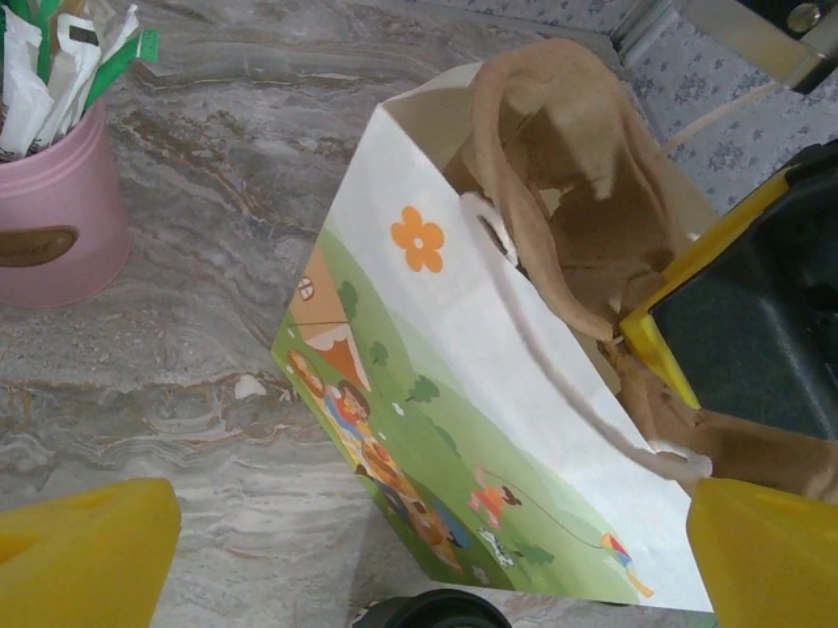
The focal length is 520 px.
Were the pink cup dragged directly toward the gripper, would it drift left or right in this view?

right

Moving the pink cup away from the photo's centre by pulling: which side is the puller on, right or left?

left

